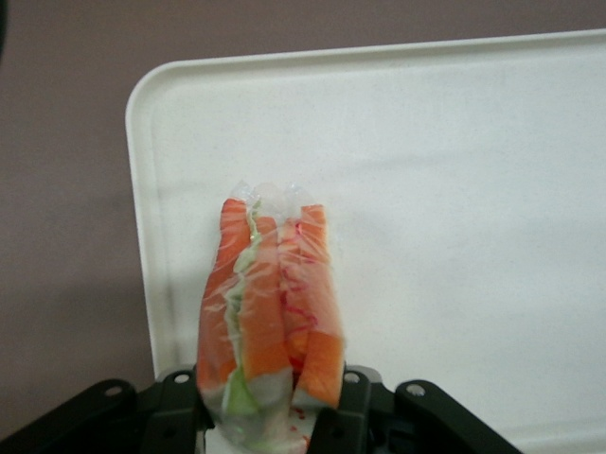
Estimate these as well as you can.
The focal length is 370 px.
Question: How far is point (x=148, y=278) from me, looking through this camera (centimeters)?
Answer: 21.7 cm.

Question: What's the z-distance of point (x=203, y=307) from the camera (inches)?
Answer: 4.7 in.

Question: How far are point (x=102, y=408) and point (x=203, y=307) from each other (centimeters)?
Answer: 3.8 cm.

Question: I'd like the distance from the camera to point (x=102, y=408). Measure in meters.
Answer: 0.101 m.

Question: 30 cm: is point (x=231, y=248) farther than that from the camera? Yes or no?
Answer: No.

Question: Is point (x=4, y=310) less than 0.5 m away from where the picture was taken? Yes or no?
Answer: Yes.

